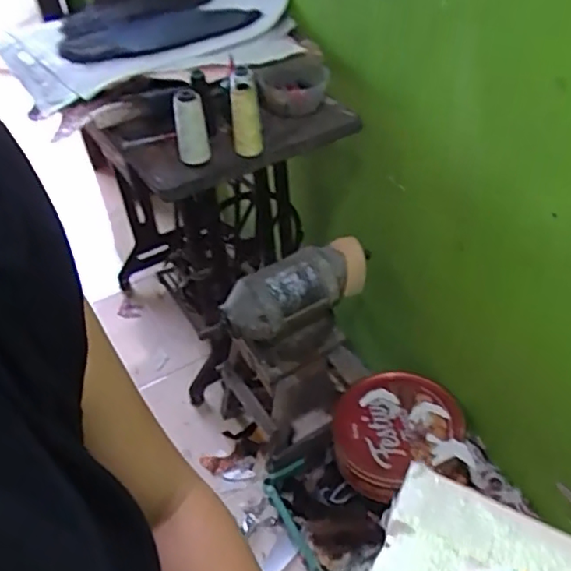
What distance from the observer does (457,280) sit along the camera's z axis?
1142 millimetres

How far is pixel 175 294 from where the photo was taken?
175.8 centimetres

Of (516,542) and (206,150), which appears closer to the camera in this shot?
(516,542)

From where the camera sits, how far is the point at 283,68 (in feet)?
3.624

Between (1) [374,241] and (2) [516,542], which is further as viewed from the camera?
(1) [374,241]

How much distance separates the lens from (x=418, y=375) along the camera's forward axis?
1.303 meters

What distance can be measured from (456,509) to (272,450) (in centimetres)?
87.9

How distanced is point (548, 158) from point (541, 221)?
0.103 metres

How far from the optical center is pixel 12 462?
211mm

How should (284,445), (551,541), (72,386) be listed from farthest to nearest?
(284,445) > (551,541) > (72,386)

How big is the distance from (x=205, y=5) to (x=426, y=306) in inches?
32.80

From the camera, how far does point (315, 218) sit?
1.382 meters

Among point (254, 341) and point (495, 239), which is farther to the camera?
point (254, 341)

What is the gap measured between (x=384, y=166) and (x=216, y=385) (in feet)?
2.271

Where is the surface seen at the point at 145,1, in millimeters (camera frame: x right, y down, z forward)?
(-315, -639, 1392)

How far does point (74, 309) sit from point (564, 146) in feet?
2.480

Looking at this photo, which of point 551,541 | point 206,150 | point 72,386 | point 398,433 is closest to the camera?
point 72,386

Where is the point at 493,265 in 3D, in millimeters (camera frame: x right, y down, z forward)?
(353, -34, 1048)

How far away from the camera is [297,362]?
124.3cm

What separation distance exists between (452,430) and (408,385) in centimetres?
13.2

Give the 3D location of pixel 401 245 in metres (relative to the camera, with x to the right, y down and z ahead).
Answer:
(0.227, -0.078, 1.209)

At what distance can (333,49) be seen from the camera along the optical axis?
3.791 ft

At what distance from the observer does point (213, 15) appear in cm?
135.6
